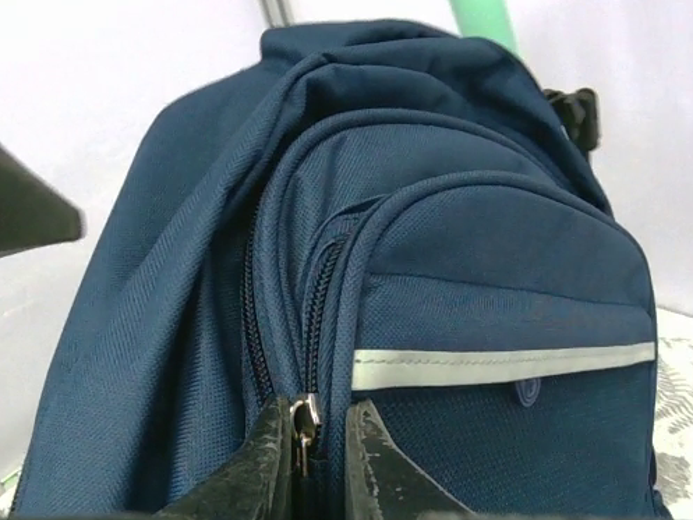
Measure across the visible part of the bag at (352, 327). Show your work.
Physical size: about 19.2 cm
Edge pixels: (107, 221), (653, 458)
Size in the image = sqrt((653 - 107)^2 + (458 - 221)^2) = 595 px
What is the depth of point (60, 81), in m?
0.688
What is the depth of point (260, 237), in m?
0.148
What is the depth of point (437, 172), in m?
0.170
